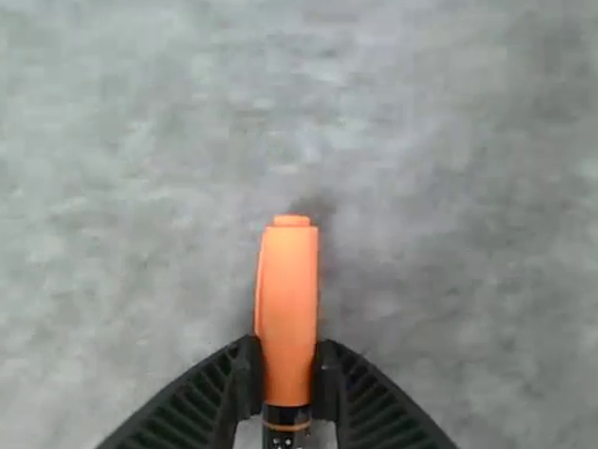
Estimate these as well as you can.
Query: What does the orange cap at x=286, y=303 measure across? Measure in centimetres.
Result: Close to 1.4cm.
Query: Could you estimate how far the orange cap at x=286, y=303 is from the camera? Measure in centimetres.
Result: That's 11.5cm.
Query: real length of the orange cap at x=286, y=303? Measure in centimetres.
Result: About 4.3cm, I think.
